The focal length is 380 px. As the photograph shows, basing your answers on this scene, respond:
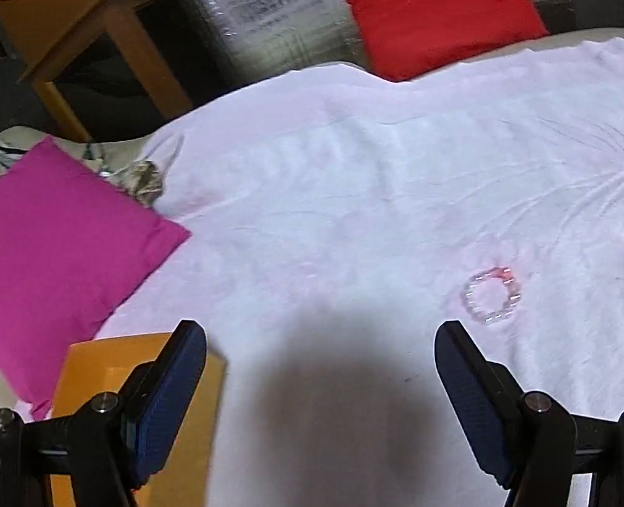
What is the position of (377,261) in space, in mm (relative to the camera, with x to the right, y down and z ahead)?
(60, 7, 347)

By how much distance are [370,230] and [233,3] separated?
837mm

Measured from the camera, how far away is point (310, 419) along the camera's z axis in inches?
10.63

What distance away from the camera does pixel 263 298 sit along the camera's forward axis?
0.38 meters

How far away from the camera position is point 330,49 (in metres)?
0.93

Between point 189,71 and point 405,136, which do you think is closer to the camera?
point 405,136

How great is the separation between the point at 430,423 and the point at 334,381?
0.09 meters

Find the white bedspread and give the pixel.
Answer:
[379, 198]

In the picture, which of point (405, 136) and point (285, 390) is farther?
point (405, 136)

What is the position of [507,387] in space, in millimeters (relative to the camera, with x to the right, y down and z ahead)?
(47, 33, 79)

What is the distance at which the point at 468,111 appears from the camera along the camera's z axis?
444 mm

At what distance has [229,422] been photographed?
29.6 cm

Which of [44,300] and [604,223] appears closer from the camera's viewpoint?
[604,223]

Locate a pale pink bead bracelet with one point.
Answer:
(493, 295)

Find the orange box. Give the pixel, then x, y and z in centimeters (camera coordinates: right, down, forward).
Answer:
[102, 370], at (-25.5, 14.7, 39.7)

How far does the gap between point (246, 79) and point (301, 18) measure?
253 mm

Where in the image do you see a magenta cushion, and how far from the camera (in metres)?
(47,248), 0.464 metres

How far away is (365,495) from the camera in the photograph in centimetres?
21.2

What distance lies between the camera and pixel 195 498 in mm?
245

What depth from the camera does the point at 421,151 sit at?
43.0cm

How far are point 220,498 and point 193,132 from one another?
24.01 inches
